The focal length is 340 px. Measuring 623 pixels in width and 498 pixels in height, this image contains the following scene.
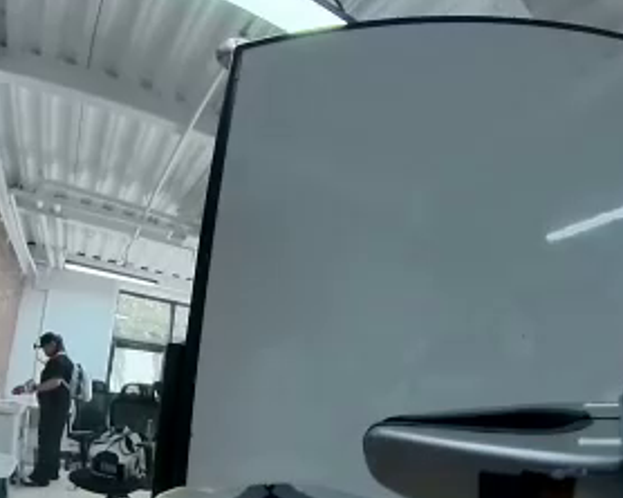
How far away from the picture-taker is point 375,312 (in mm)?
361

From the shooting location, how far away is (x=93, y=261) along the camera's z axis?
3.63 m

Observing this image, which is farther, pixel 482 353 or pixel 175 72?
pixel 175 72

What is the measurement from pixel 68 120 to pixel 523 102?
2861mm

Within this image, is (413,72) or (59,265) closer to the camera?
(413,72)

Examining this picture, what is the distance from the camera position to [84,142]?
8.001 ft

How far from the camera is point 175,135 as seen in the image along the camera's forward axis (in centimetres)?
253.7

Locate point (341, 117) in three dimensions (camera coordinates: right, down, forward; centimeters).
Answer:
(4.5, -18.9, 49.4)

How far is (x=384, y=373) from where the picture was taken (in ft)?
1.08

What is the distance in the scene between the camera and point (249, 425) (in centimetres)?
32.4

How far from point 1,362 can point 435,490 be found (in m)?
4.44

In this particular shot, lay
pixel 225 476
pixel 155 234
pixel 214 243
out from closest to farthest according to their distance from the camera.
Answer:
pixel 225 476
pixel 214 243
pixel 155 234

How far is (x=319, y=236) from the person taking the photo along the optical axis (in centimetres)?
41.4

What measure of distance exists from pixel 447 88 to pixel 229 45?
51.39 inches

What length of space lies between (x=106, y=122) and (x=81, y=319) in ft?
8.14

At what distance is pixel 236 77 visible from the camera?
23.14 inches

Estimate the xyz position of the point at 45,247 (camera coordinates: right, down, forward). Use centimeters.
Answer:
(-312.5, -15.7, 335.2)

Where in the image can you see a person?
(54, 404)
